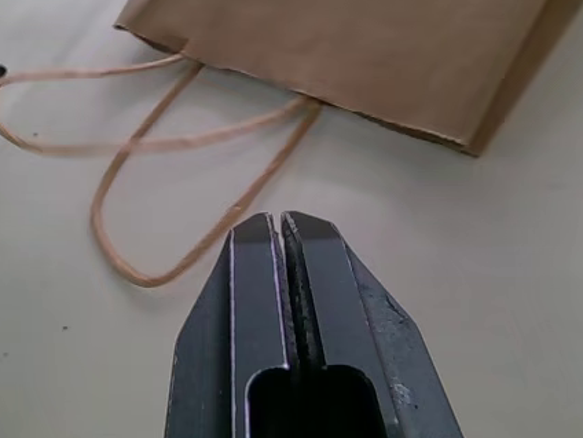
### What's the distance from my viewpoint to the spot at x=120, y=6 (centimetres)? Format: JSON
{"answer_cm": 30.2}

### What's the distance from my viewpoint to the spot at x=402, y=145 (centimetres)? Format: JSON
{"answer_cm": 18.5}

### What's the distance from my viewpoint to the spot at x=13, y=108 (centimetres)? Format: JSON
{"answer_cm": 28.9}

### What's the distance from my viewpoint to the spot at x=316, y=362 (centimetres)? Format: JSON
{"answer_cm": 6.5}

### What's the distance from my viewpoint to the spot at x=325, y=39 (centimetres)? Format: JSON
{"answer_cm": 19.8}

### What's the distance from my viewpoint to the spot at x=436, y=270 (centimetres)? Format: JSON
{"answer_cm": 15.8}

